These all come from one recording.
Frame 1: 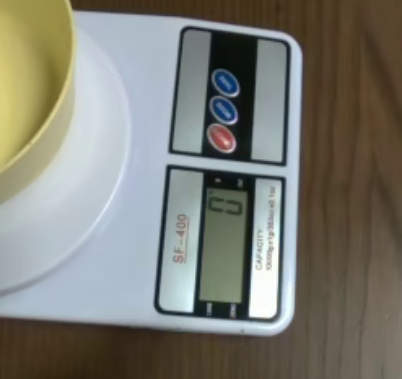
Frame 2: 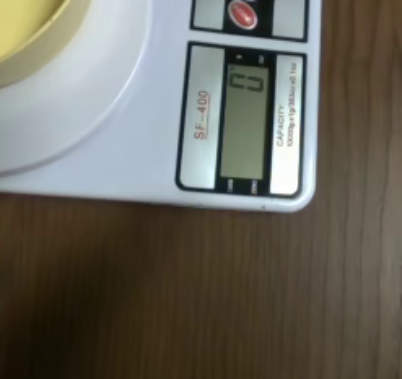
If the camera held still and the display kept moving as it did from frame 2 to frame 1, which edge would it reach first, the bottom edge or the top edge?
the bottom edge
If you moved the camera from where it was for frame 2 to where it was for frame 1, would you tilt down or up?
up
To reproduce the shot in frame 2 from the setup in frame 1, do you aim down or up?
down
